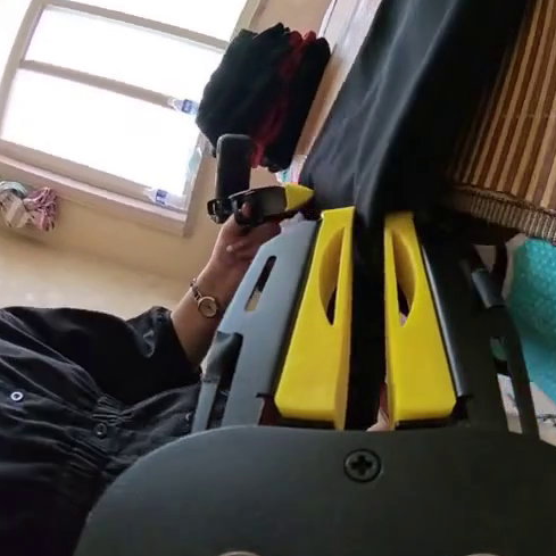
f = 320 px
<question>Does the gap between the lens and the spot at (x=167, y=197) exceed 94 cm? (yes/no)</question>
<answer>yes</answer>
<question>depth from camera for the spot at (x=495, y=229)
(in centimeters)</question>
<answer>about 11.4 cm</answer>
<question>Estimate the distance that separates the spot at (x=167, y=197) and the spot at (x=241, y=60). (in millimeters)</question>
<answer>about 1106 mm</answer>
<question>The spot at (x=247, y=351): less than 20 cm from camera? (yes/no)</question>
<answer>yes</answer>
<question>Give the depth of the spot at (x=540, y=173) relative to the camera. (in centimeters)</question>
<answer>about 9.0 cm</answer>
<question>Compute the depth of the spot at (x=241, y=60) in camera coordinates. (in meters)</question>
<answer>about 0.602 m</answer>
